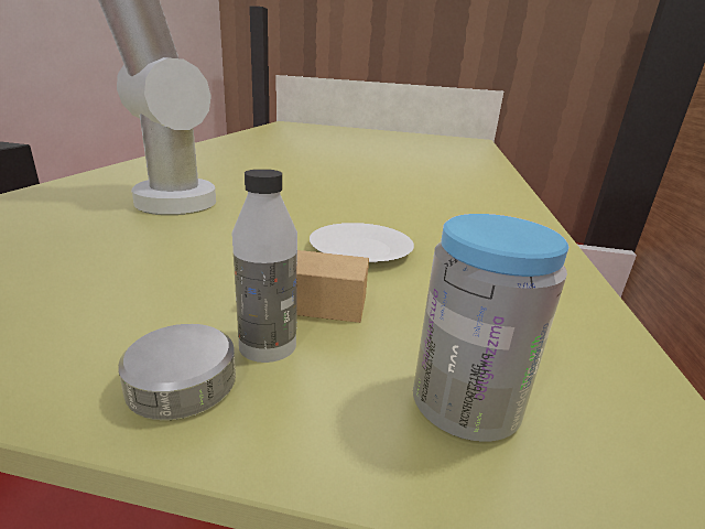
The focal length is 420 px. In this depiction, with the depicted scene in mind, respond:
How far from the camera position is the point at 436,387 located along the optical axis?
1.003ft

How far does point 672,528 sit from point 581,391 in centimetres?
12.2

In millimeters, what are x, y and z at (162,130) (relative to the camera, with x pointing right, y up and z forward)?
(-311, 219, 689)

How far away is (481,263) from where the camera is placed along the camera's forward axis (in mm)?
258

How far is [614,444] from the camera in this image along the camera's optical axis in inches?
12.51

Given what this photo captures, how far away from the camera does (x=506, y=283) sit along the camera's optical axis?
254 mm

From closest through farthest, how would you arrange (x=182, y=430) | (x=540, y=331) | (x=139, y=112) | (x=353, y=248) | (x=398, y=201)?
(x=540, y=331) → (x=182, y=430) → (x=353, y=248) → (x=139, y=112) → (x=398, y=201)

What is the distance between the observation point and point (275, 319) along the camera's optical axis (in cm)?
36.4

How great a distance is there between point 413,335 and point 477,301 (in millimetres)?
179

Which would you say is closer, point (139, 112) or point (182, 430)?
point (182, 430)

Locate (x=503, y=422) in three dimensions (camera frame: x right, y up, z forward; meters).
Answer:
(0.108, -0.113, 0.300)

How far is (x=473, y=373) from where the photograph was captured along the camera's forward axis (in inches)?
11.15

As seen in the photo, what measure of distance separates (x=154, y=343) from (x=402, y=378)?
210 millimetres

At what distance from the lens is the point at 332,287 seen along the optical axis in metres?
0.436

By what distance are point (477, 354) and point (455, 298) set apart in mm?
40

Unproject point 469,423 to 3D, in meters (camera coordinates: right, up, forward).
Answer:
(0.084, -0.113, 0.300)

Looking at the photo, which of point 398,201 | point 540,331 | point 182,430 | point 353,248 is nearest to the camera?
point 540,331

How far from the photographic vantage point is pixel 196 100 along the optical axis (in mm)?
688

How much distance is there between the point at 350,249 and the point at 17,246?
1.497 feet

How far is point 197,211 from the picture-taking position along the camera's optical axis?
741 millimetres

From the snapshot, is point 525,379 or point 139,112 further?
point 139,112

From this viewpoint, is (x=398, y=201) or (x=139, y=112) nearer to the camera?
(x=139, y=112)

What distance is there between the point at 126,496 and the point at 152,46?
61.6cm
